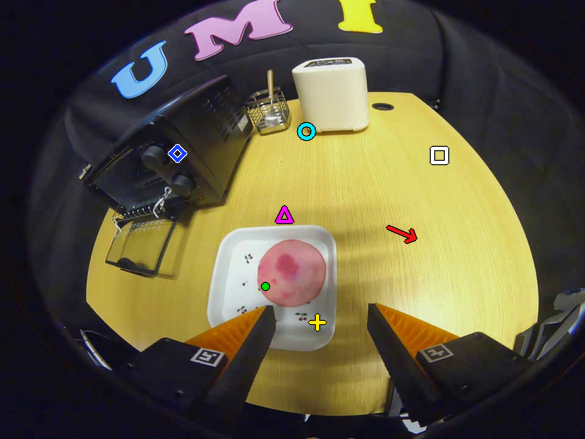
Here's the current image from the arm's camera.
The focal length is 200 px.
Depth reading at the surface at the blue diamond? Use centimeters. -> 21.1 centimeters
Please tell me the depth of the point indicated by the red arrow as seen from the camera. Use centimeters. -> 19.5 centimeters
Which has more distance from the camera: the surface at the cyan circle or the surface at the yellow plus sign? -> the surface at the cyan circle
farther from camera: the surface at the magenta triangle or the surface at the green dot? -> the surface at the magenta triangle
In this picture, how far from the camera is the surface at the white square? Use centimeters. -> 25.1 centimeters
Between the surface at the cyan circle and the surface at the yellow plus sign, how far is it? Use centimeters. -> 38.7 centimeters
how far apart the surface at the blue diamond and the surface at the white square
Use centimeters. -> 39.2 centimeters
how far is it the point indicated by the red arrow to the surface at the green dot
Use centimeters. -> 18.4 centimeters
